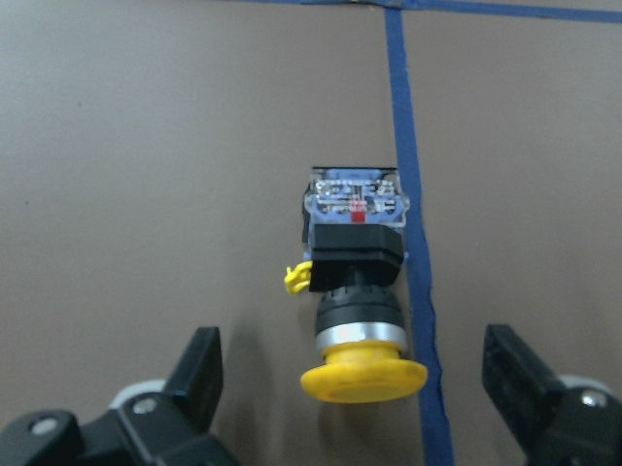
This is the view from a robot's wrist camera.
**Let me know the depth of pixel (386, 412). (Unit: millimeters) Leave out the unit.**
156

**Guess how far the button at (354, 281) is from the lens. (Unit: millimeters) Leave out the unit.**
146

**Is the distance from the camera to pixel (328, 429) smaller than the distance from the camera to pixel (170, 215)?**
yes

**How far away from the viewer does pixel (448, 241) sit, in millimeters? Leave out the unit.**
188

**What is the Euclidean distance between the button at (354, 281) and pixel (320, 78), in millimeters? Leave out the unit.**
121

**How far are pixel (386, 412) and pixel (448, 241) from each other, in millimeters? Leave out the unit.**
73

